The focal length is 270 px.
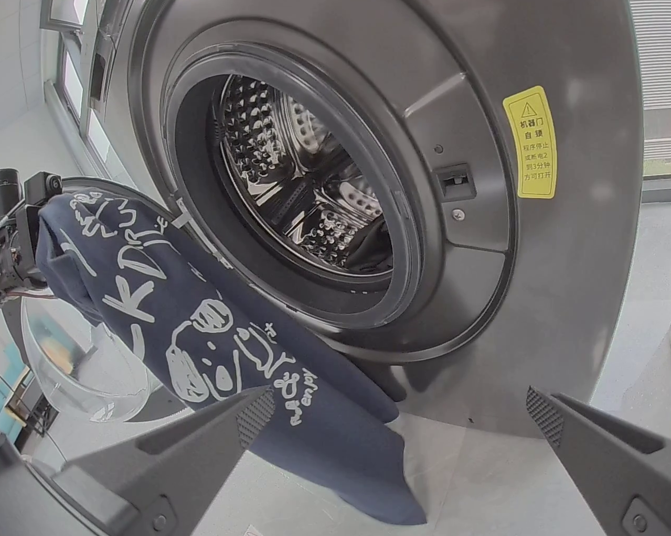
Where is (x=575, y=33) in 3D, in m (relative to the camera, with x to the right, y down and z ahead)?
(0.086, -0.091, 0.055)

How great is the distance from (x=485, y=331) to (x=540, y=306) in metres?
0.06

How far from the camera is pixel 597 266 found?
0.11 meters

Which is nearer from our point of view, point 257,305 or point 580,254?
point 580,254

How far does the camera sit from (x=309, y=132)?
0.54 meters

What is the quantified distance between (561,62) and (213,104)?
1.090 ft

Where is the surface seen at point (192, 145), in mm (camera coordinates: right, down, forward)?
(-176, -141, 299)

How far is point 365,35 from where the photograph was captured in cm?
10.9

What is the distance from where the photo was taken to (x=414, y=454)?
0.44 meters

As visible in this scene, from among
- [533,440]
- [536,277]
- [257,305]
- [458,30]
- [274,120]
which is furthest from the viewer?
[274,120]

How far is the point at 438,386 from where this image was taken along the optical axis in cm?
33.8

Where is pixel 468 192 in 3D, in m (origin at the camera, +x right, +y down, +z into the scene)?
(0.074, -0.043, 0.138)

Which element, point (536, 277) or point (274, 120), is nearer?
point (536, 277)

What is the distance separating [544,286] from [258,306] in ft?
0.81

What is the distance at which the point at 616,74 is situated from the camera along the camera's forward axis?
0.177 ft

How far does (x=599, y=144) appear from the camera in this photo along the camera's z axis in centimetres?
7.6

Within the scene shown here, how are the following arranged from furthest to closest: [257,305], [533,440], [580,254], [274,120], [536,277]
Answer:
[274,120] > [533,440] > [257,305] > [536,277] > [580,254]

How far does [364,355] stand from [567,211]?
0.34 m

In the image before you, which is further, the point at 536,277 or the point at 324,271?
the point at 324,271

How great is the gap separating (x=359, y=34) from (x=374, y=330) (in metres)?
0.29

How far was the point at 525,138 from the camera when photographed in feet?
0.32

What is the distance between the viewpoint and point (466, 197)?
142mm

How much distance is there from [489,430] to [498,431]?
0.02 m
